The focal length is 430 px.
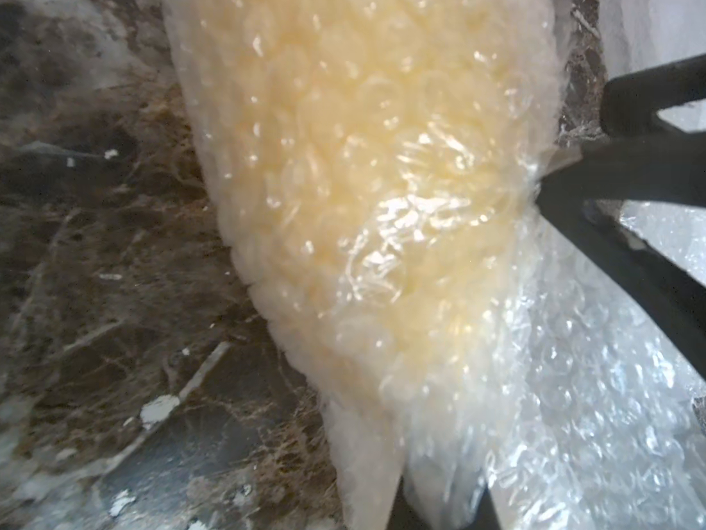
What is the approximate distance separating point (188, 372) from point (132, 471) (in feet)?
0.088

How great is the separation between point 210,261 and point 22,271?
0.043 meters

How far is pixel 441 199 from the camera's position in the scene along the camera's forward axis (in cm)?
7.7

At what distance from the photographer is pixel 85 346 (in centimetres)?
13.6

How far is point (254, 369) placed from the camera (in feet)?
0.508

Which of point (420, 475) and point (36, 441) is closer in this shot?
point (420, 475)

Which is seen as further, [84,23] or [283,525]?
[283,525]

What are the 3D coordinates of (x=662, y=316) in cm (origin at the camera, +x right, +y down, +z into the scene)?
(6.7, 1.1, 8.3)

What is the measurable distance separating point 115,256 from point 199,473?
6.5cm

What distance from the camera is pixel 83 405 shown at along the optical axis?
13.6 centimetres

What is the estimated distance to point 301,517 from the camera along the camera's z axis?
0.163 metres

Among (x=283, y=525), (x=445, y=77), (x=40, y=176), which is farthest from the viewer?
(x=283, y=525)

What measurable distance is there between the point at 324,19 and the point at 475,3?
0.099 ft

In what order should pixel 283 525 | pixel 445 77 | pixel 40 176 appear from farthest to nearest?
pixel 283 525, pixel 40 176, pixel 445 77

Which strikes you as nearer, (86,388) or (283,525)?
(86,388)

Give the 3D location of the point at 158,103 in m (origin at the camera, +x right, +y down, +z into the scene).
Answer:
(-0.057, -0.047, 0.141)

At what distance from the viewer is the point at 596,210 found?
9.1 cm

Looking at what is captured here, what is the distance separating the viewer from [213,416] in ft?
0.491

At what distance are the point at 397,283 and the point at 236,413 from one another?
3.72 inches

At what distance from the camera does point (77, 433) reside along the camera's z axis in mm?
135

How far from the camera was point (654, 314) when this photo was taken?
0.277 feet

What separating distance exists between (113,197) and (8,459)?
65 mm

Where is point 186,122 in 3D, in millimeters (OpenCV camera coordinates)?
(-50, -43, 144)
